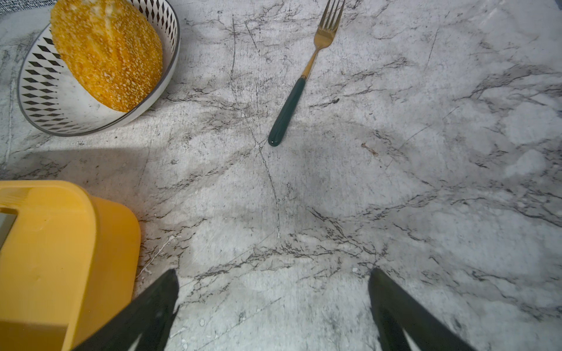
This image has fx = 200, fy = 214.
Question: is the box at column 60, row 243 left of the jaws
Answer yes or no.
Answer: Yes

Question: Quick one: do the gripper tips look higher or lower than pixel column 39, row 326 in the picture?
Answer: Higher

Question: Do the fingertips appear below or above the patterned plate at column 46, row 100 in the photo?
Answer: Below

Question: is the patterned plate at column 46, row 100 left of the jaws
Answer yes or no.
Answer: Yes

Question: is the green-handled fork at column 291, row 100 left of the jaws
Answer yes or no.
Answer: No

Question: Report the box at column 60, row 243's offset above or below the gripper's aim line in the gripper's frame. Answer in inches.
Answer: Down by 2.9 in

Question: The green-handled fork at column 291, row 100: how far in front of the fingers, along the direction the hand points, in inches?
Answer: 6.7 in

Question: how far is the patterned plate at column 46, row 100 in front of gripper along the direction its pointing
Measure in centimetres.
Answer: 19.3 cm

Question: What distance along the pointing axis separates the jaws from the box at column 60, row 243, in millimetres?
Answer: 92 mm

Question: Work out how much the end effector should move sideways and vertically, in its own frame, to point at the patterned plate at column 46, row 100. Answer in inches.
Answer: Left by 11.4 in / up by 2.0 in

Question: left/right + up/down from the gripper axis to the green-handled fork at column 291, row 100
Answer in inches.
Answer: Right by 0.7 in / up by 2.1 in

